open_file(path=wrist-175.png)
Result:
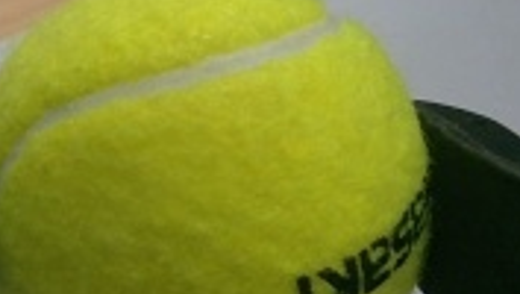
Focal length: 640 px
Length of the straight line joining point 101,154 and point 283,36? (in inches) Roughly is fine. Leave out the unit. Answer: 1
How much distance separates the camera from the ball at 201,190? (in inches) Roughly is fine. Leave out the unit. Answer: 3
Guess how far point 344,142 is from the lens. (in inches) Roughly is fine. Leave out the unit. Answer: 3
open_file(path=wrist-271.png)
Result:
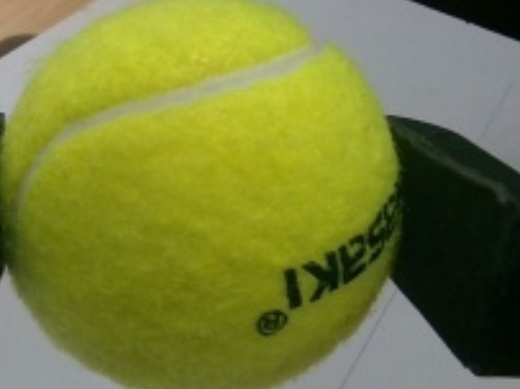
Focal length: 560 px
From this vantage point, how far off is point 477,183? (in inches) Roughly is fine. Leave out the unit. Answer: 4
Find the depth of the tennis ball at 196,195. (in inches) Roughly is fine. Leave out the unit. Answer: 3
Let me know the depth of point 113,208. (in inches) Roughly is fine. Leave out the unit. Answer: 3
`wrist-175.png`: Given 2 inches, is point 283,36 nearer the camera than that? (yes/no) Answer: No
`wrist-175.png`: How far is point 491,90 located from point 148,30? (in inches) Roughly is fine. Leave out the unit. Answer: 15
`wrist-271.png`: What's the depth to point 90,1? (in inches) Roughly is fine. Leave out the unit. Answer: 19
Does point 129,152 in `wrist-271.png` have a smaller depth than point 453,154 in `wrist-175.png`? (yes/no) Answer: Yes
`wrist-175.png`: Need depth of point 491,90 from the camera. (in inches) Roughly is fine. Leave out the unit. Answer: 17
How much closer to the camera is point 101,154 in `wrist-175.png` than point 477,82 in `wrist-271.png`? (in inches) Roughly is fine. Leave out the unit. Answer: 15
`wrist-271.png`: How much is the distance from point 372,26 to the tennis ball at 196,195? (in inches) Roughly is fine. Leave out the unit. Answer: 17
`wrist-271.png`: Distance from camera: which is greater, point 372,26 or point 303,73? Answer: point 372,26
